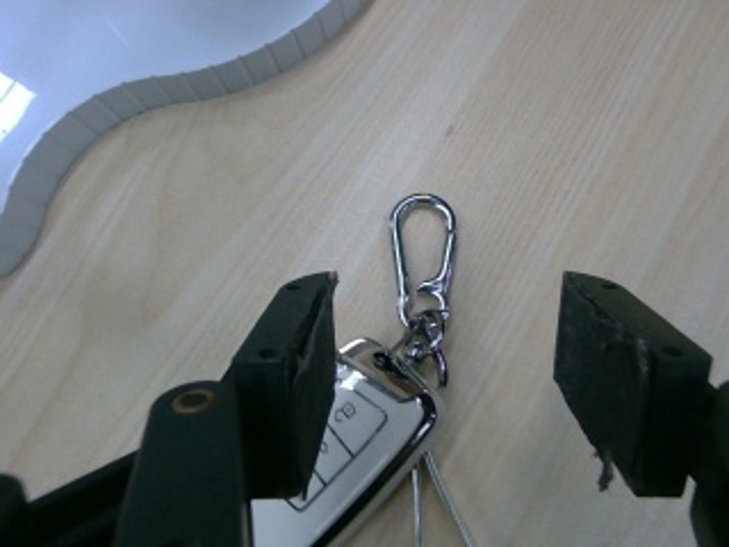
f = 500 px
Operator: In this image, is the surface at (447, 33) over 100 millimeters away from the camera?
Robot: yes
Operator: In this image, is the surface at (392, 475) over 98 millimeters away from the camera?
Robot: yes
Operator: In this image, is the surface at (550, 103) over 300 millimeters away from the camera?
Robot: no
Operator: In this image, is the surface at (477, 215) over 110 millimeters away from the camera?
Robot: yes
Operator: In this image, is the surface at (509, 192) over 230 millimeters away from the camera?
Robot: no
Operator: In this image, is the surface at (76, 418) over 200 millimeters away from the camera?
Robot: no
